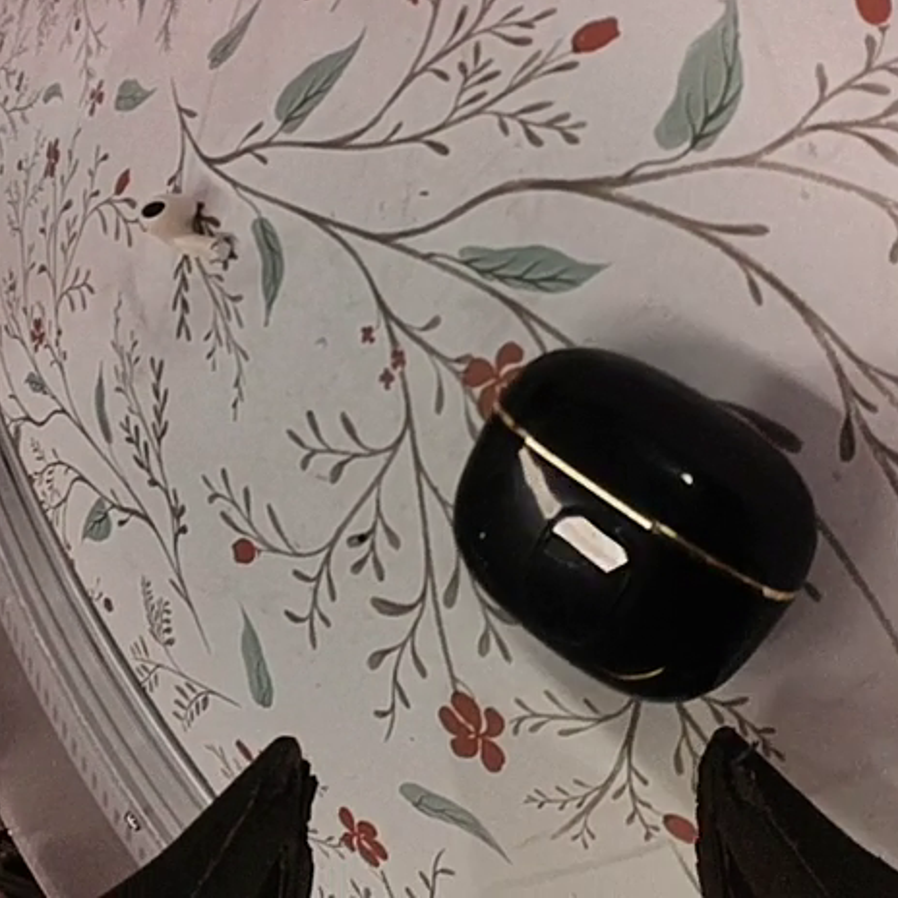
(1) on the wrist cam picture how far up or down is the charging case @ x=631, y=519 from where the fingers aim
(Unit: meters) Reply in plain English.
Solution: Looking through the wrist camera, the vertical separation between the gripper's forward line and the charging case is 0.041 metres up.
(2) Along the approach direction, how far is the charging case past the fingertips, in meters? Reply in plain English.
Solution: The forward offset of the charging case from the gripper's fingertips along the tool axis is 0.008 metres.
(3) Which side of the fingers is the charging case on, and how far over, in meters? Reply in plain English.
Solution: The side offset from the fingertips to the charging case works out to 0.017 metres to the right.
